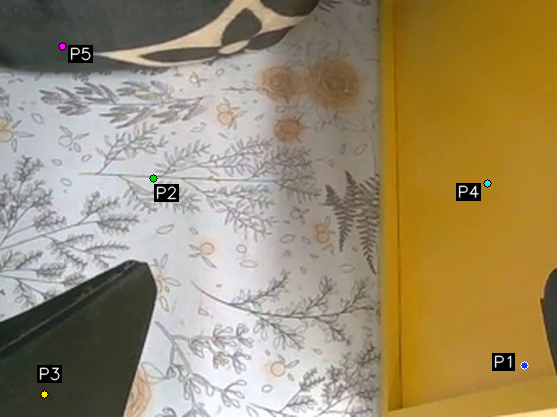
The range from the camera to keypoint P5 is 41.5 cm.
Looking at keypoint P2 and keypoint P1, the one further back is keypoint P2.
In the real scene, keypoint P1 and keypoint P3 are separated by 20.4 cm, point to point.
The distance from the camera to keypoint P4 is 30.8 cm.
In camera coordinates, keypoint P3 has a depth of 10.7 cm.
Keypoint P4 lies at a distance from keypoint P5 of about 27.1 cm.
